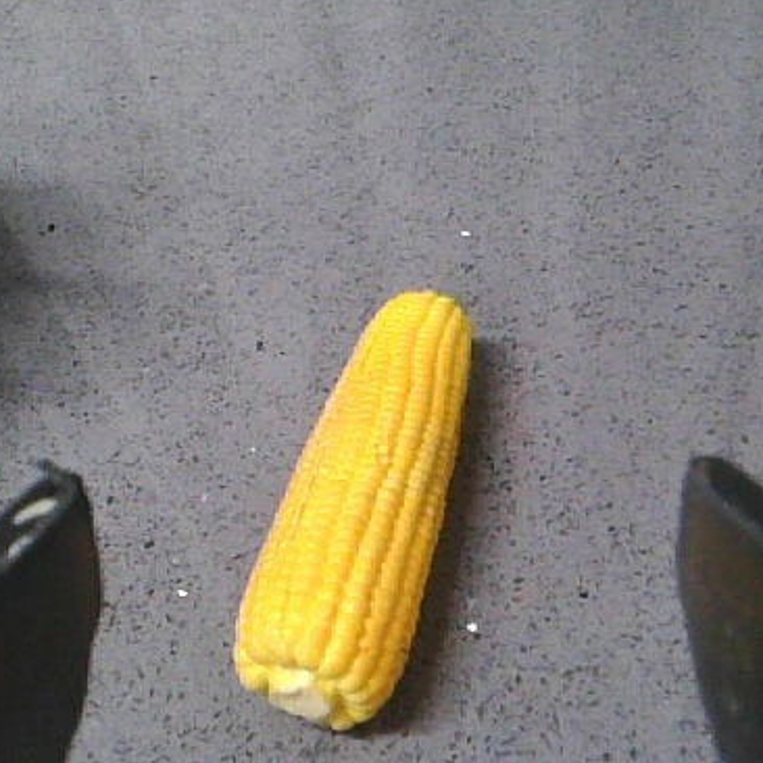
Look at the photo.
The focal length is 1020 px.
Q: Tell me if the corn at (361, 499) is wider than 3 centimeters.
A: yes
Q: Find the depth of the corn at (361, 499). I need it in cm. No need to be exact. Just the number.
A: 31
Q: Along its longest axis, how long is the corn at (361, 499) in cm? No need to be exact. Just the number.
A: 15
